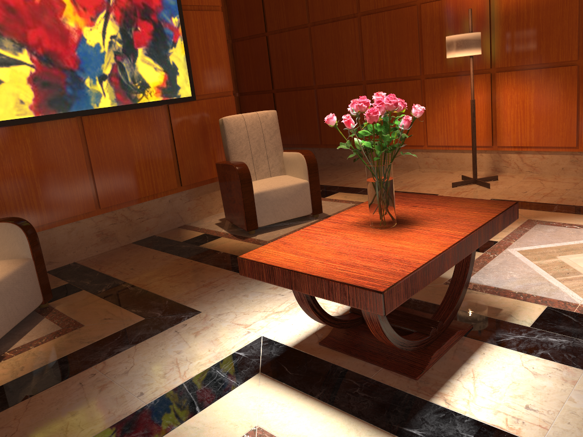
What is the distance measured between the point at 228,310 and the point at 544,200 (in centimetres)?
291

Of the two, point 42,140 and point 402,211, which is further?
point 42,140

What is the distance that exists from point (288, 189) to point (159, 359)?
214 centimetres

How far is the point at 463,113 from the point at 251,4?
3528 mm

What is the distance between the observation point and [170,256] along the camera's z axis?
389 centimetres

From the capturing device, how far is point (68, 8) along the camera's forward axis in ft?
12.3

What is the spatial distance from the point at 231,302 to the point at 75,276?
1.44 m

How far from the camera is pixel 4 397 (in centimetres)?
224

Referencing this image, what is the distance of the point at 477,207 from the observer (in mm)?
2402

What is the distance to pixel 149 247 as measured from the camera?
13.7 ft

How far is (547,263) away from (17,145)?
11.9 ft

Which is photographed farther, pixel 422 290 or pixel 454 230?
pixel 422 290

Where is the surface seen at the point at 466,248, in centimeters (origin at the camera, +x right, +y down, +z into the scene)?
(70, 20, 203)

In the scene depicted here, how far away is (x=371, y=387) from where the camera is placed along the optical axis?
6.61ft

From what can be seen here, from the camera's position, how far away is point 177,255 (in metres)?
3.91

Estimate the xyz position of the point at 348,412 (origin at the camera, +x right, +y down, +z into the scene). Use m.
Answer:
(0.21, 0.80, 1.88)

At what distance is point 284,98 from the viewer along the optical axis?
23.7 feet

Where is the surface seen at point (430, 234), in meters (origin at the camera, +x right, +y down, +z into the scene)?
(0.58, 0.15, 2.10)

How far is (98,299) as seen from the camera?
323 cm

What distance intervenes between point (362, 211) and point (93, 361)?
4.98 ft

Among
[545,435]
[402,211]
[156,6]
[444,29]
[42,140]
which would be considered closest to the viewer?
[545,435]

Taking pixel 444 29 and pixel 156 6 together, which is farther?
pixel 444 29

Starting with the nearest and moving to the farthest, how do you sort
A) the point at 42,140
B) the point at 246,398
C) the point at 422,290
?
the point at 246,398 < the point at 422,290 < the point at 42,140
